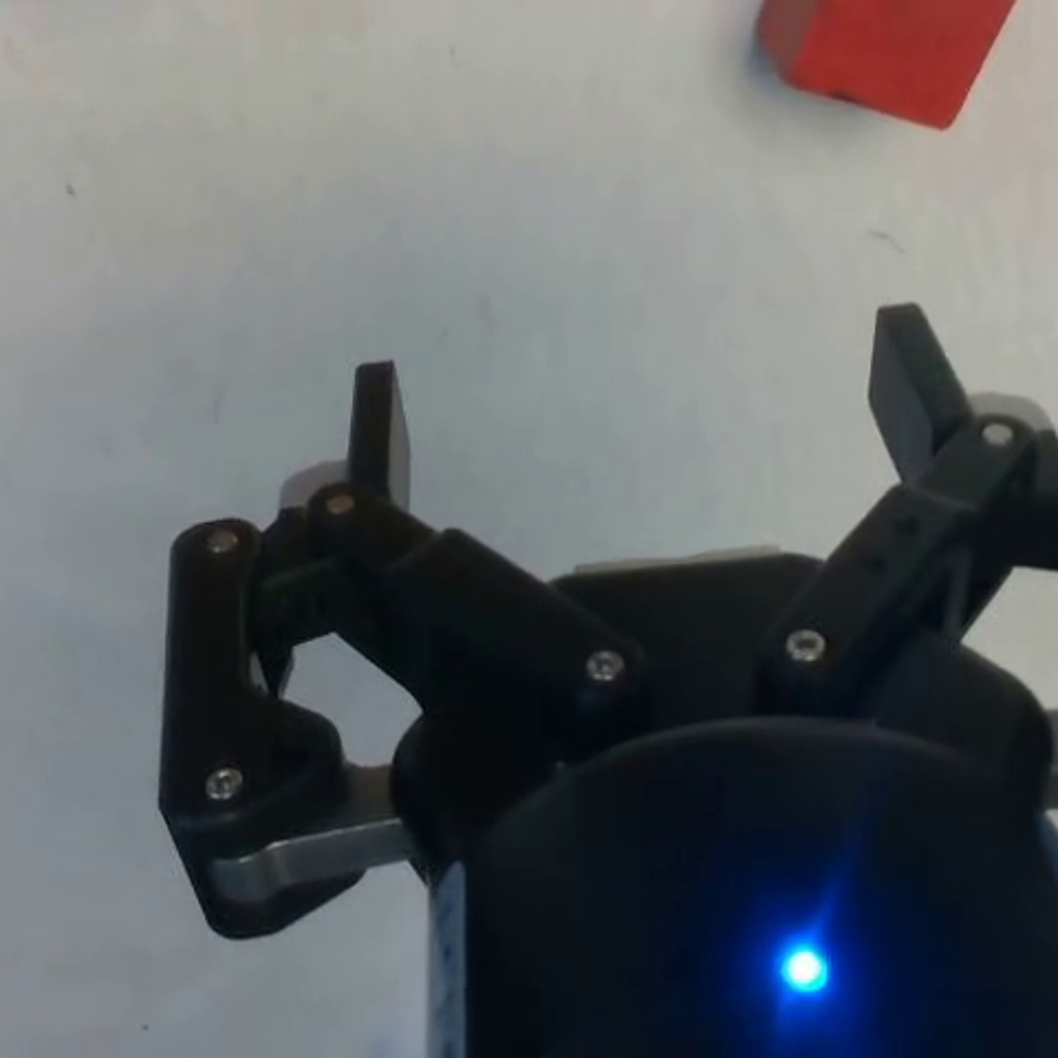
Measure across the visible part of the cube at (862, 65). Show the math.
True size ~ 5.3 cm
Endpoints: (772, 65), (981, 65)
Size in the image = 981 - 772 = 209 px
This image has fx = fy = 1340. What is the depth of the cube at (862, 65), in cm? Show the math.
Distance from the camera = focal length * true size / size in the image = 1340 * 5.3 / 209 = 34.0 cm
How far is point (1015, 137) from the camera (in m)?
0.418
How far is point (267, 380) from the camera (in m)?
0.465
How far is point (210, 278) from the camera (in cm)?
44.0
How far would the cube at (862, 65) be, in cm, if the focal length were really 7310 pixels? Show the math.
Distance from the camera = focal length * true size / size in the image = 7310 * 5.3 / 209 = 185.4 cm
